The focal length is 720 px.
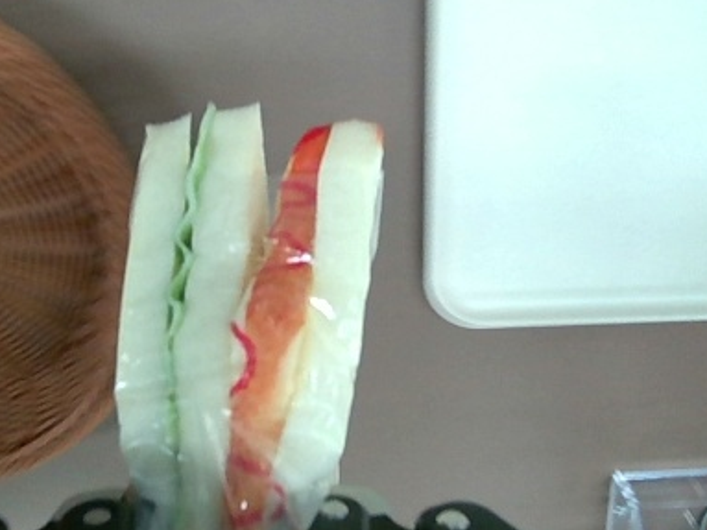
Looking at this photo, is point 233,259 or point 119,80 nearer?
point 233,259

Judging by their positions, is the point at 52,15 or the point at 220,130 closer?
the point at 220,130

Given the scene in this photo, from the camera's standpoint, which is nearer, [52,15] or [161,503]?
[161,503]

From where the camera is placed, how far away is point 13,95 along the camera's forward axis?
1.221 ft

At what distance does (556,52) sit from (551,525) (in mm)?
331

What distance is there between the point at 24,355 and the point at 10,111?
152mm

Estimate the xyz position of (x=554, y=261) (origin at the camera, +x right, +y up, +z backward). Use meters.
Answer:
(0.121, 0.003, -0.437)

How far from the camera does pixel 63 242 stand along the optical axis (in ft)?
1.337

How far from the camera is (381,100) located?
1.300ft

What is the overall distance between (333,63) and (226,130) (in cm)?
24.4

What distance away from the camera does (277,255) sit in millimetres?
136

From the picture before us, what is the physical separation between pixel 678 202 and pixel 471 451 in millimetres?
209

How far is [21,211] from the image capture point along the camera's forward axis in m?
0.398

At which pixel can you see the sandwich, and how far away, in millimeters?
[207, 377], 127 millimeters

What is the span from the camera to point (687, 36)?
0.385 meters

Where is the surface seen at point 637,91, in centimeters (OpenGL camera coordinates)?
(15.7, 9.6, -39.6)

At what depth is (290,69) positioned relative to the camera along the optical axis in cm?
38.7

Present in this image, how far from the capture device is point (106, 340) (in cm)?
41.6
